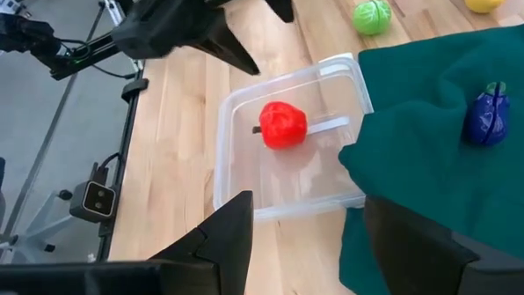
Taking the purple eggplant as reference, does the red tomato at (282, 128) lie to the right or left of it in the picture?
Answer: left
Going by the picture alone, is the teal cloth at (485, 189) up or down from the red tomato at (282, 128)? One word.
Answer: down
To get to the teal cloth at (485, 189) in this view, which way must the red tomato at (282, 128) slide, left or right?
Answer: right
Taking the teal cloth at (485, 189) as the starting point, is the purple eggplant up or down in the frame?
Answer: up
